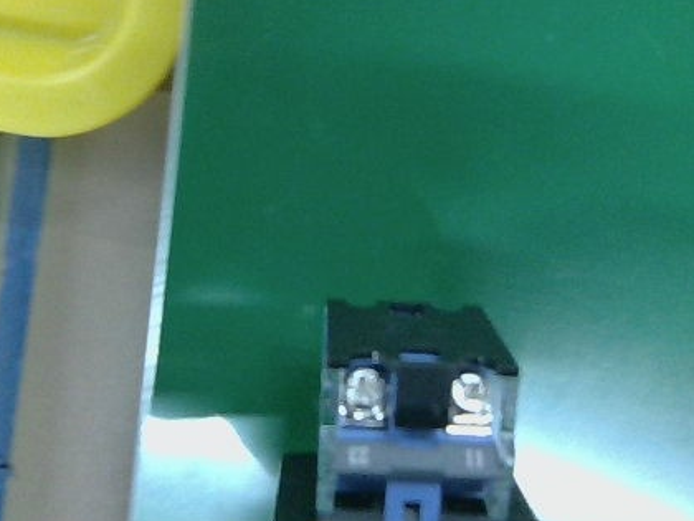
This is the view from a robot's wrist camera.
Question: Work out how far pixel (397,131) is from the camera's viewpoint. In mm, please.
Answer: 151 mm

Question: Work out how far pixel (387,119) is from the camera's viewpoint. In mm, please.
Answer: 150 mm

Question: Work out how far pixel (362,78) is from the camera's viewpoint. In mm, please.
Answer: 148 mm

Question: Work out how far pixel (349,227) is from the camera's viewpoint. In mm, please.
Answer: 155 mm

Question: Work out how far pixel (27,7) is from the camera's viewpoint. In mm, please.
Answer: 204 mm

